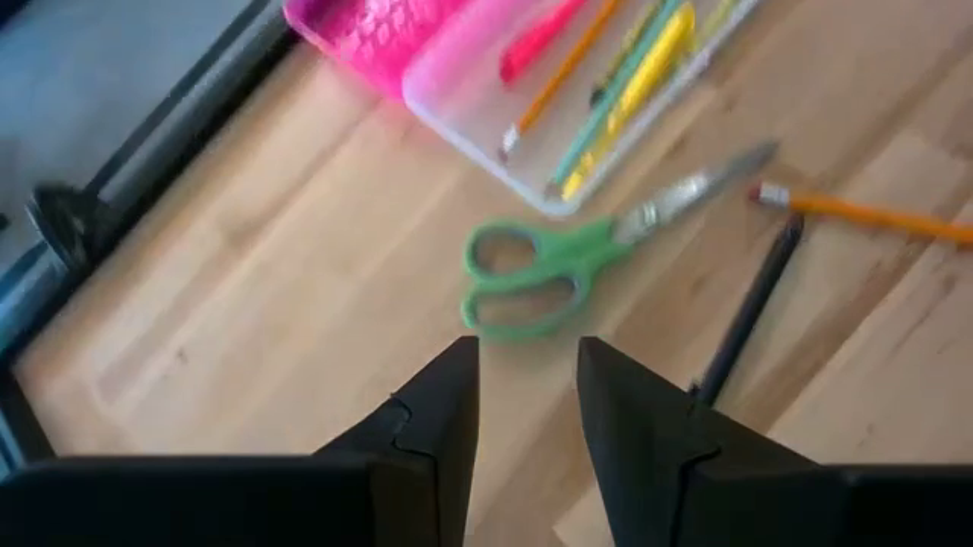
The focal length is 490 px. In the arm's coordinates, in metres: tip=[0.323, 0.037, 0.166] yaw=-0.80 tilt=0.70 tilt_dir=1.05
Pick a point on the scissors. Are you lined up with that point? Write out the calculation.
Scissors: pixel (586, 262)
Going straight down, the gripper lands at: (579, 407)
Offset right in the picture ~ 0.008 m
Offset up in the picture ~ 0.076 m
Picture right, in the arm's axes = (cos(yaw), sin(yaw)) = (cos(-0.80), sin(-0.80)) = (0.697, -0.717)
Picture up, in the arm's axes = (-sin(yaw), cos(yaw)) = (0.717, 0.697)
Move = offset right * picture right + offset up * picture up = 0.008 * (0.697, -0.717) + 0.076 * (0.717, 0.697) = (0.060, 0.047) m
Goal = tip + move = (0.323, 0.037) + (0.060, 0.047) = (0.383, 0.084) m
Distance to move = sqrt(0.060**2 + 0.047**2) = 0.076 m
Lined up (within 0.02 m)? 0.076 >= 0.02, so no
